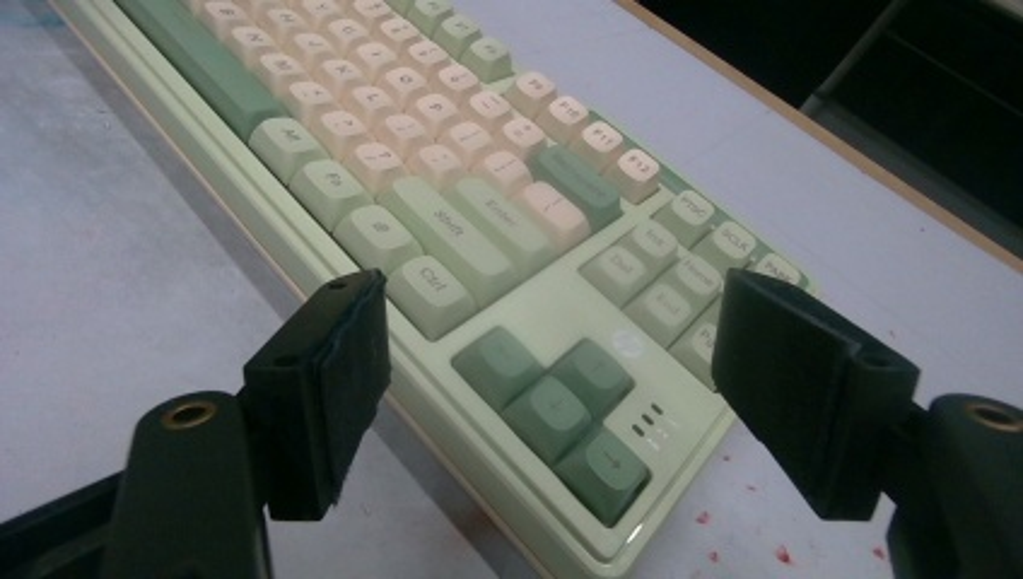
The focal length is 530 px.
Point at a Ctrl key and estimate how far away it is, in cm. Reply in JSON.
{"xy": [430, 295], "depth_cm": 14.4}
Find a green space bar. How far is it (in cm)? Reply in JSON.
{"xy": [208, 66], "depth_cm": 17.8}
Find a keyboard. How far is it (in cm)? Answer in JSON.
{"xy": [396, 155], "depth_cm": 18.1}
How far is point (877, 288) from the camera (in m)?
0.279
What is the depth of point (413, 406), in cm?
14.0
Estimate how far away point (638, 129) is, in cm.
30.8
